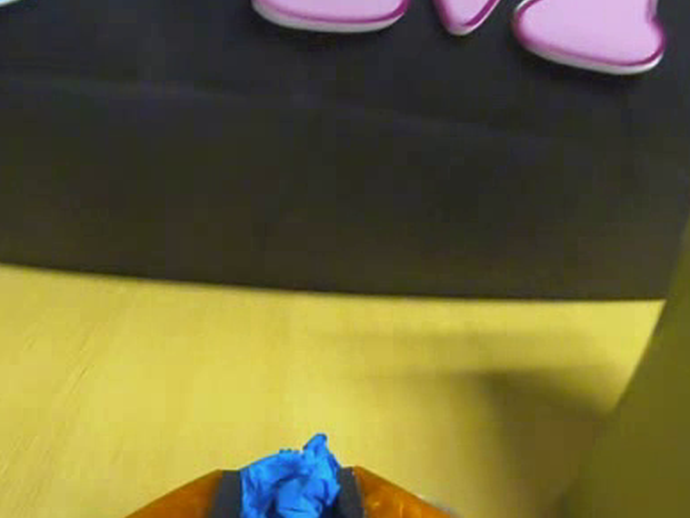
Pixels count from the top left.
(1) Is the point at (125, 145) more remote from the camera than the point at (146, 477)?
Options: Yes | No
Solution: Yes
(2) Compute the depth of the point at (520, 109) in camera coordinates.
Options: 0.450 m | 0.697 m | 1.079 m
Solution: 0.450 m
(3) So how far away from us is the point at (9, 22) in this picture?
Options: 0.367 m | 0.755 m | 0.178 m | 1.553 m
Solution: 0.367 m
(4) What distance is the point at (340, 143) from the camera at?
Options: 0.243 m | 1.861 m | 0.479 m | 0.944 m
Solution: 0.479 m
(5) Tell me the distance from the viewpoint to the point at (146, 9).
Options: 0.671 m | 0.384 m
Solution: 0.384 m
